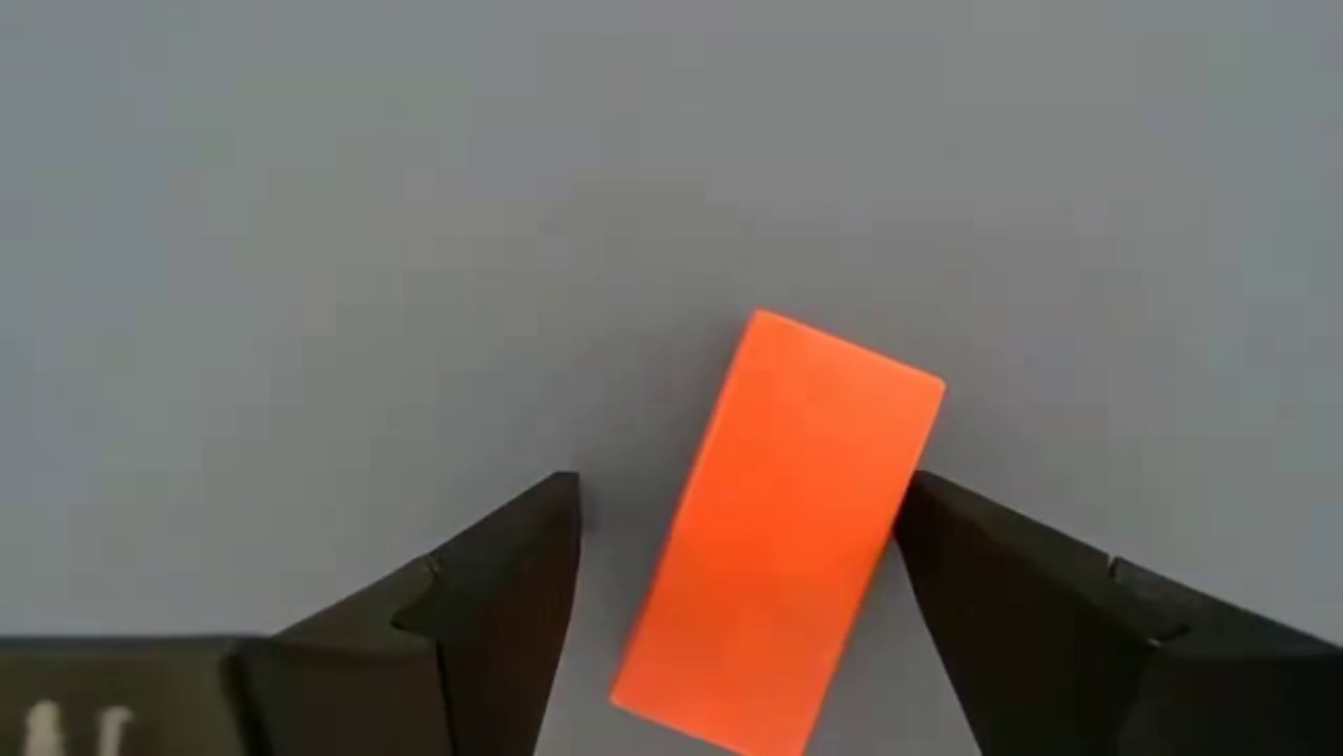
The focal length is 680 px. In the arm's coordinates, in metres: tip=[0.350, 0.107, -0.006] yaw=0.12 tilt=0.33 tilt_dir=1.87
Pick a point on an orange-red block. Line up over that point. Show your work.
Orange-red block: pixel (781, 532)
Going straight down, the gripper lands at: (740, 496)
Offset right in the picture ≈ 0.005 m
Offset up in the picture ≈ -0.001 m
Picture right, in the arm's axes = (cos(yaw), sin(yaw)) = (cos(0.12), sin(0.12)) = (0.993, 0.120)
Picture up, in the arm's axes = (-sin(yaw), cos(yaw)) = (-0.120, 0.993)
Move = offset right × picture right + offset up × picture up = 0.005 × (0.993, 0.120) + (-0.001) × (-0.120, 0.993) = (0.005, 0.000) m
New position = tip + move = (0.350, 0.107) + (0.005, 0.000) = (0.355, 0.107) m
Length of the move = √(0.005² + 0.000²) = 0.005 m
Lined up before the move (within 0.02 m)? 0.005 < 0.02, so yes
